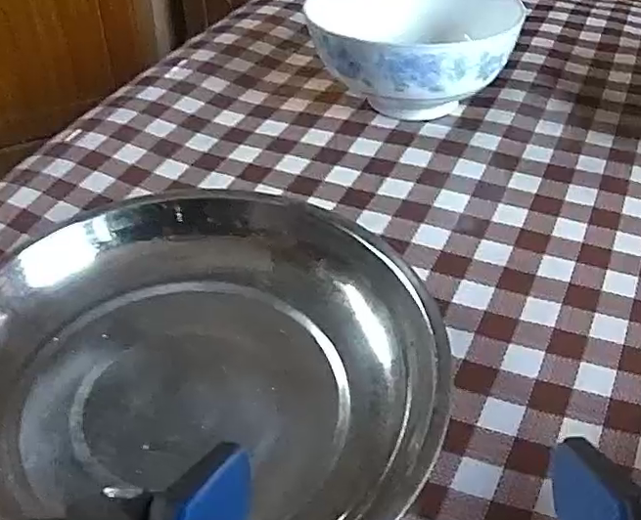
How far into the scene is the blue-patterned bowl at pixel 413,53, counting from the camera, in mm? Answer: 361 millimetres.
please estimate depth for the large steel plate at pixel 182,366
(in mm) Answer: Roughly 295 millimetres from the viewpoint.
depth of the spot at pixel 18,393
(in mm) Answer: I'd say 284 millimetres.
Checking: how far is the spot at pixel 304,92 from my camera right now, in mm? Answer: Maybe 463 millimetres.
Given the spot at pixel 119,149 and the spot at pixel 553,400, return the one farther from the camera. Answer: The spot at pixel 119,149 is farther.
